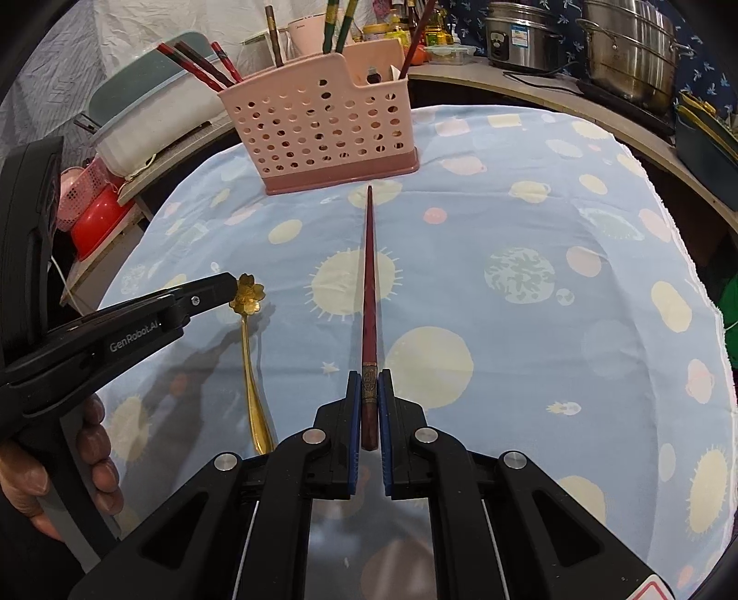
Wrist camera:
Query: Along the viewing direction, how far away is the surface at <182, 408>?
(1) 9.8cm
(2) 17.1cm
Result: 2
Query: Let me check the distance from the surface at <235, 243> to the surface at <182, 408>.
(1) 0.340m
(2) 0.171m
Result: 2
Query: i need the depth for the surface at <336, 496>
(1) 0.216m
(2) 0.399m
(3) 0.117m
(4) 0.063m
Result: 4
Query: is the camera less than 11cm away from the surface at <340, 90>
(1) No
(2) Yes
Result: 1
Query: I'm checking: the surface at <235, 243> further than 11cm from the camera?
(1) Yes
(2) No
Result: 1
